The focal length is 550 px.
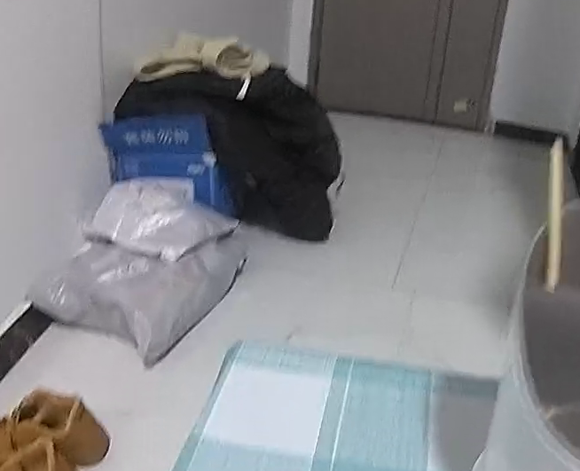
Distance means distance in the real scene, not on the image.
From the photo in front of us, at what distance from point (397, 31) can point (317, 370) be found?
2.283 meters

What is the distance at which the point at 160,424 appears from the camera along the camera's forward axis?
0.899 meters

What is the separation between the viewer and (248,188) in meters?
1.354

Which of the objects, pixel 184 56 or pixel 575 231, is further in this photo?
pixel 184 56

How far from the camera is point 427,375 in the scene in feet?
1.256

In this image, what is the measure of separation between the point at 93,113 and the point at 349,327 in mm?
797

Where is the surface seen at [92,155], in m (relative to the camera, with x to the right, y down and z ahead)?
(-0.487, -0.211, 1.278)

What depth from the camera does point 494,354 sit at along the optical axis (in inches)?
40.85

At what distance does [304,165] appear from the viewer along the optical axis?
4.473 ft

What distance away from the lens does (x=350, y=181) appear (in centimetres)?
184.2

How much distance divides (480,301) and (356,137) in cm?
121.9

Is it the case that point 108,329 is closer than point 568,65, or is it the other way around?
point 108,329

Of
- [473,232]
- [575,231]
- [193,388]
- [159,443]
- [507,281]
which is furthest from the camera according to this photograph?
[473,232]

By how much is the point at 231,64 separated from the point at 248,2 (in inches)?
32.06

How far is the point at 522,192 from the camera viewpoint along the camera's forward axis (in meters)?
1.819

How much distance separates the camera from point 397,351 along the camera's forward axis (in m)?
1.054

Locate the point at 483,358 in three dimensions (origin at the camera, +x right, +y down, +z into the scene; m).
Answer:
(0.386, 0.243, 1.026)
